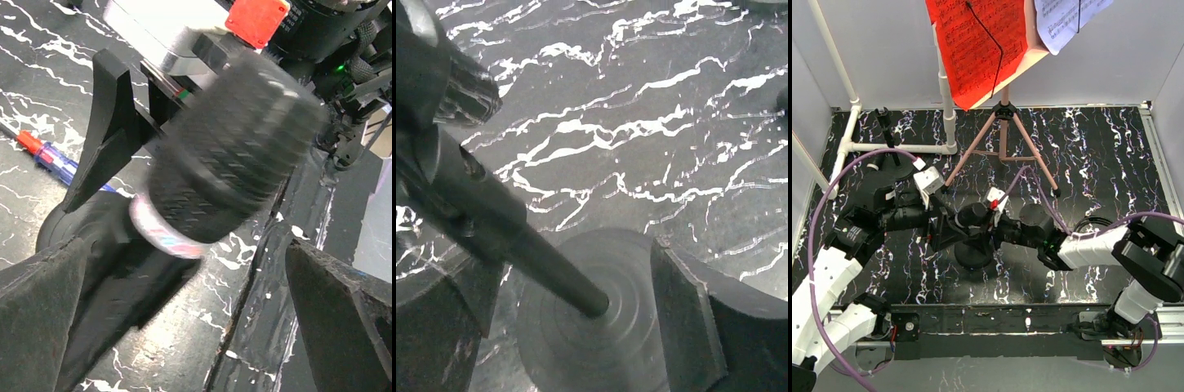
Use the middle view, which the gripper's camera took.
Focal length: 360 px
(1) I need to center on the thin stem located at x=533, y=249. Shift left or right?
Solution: Left
